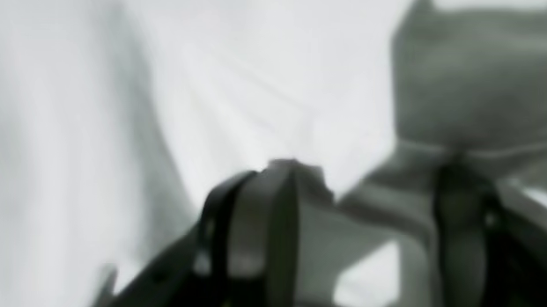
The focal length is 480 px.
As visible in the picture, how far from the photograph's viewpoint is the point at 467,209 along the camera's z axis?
0.090 m

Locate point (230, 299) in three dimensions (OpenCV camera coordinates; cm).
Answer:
(-0.7, 2.6, 8.7)

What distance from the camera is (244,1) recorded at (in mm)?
144

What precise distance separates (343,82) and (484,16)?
0.134 ft

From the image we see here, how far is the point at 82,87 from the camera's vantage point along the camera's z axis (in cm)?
15.5

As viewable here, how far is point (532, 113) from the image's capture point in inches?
4.71

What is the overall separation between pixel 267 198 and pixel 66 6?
10.0 cm

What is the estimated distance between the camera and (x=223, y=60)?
14.6 centimetres

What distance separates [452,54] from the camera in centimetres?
12.4

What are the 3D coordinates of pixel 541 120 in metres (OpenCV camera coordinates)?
(0.071, -0.009, 0.120)

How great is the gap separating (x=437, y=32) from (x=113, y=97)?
3.70 inches

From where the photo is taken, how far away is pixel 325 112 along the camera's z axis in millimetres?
136

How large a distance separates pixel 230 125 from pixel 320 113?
0.026m

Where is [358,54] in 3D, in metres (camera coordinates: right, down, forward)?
(0.024, -0.027, 0.134)

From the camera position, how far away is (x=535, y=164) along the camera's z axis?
0.393ft

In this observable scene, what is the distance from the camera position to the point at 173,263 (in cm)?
8.8
